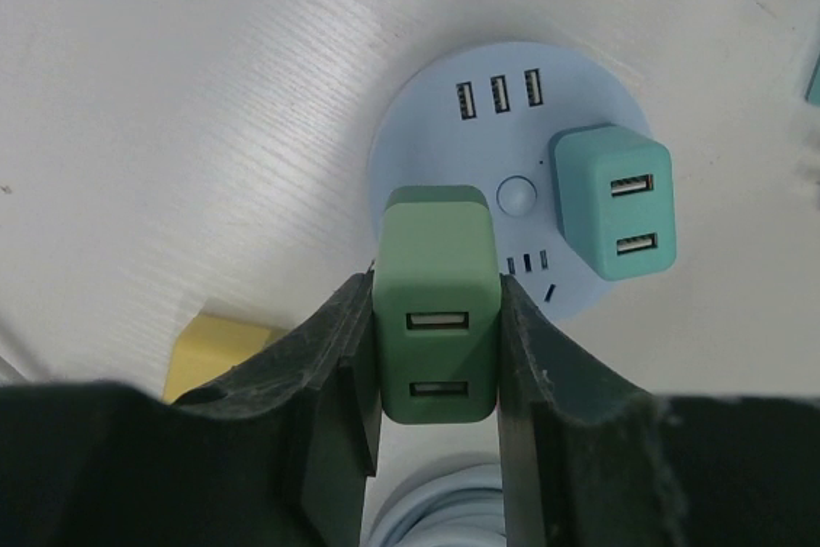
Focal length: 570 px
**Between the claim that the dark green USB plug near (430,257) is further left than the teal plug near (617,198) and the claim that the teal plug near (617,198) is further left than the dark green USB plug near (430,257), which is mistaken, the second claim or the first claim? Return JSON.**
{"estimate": "the second claim"}

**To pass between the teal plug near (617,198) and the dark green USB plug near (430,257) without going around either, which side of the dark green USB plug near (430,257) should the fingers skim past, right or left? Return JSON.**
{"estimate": "right"}

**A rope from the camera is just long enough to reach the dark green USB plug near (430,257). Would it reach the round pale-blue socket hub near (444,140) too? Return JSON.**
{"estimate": "no"}

